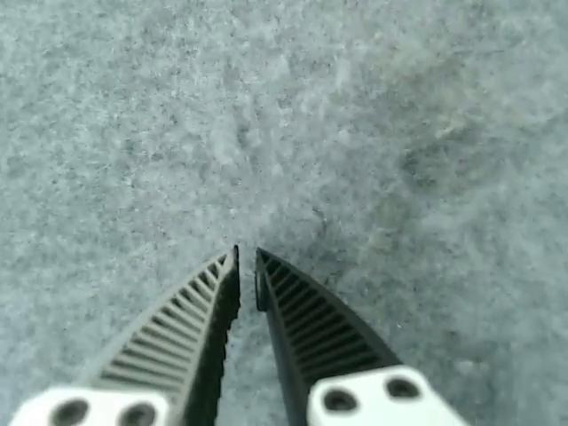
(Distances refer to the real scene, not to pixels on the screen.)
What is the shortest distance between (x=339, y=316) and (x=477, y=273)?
0.231ft

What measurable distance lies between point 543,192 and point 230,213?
11.7cm

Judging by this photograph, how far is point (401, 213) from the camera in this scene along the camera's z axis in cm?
14.7

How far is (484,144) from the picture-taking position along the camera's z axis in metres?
0.153

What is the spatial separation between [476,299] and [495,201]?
0.121ft

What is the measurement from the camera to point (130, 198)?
148 millimetres

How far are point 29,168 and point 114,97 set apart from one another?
41 millimetres

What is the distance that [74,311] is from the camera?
139mm

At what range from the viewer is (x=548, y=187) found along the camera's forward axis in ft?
0.491

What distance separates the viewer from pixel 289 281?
11.6 cm

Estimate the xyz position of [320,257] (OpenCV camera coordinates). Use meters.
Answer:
(0.014, 0.015, 0.144)

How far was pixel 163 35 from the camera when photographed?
0.163 meters

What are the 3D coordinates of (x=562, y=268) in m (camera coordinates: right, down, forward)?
(0.100, 0.019, 0.143)

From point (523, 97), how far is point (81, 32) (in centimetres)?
17.9

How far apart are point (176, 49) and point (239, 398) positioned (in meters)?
0.134

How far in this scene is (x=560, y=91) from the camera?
0.520ft

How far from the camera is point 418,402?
2.77 inches

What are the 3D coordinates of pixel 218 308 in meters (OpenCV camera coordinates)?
(-0.017, 0.024, 0.105)
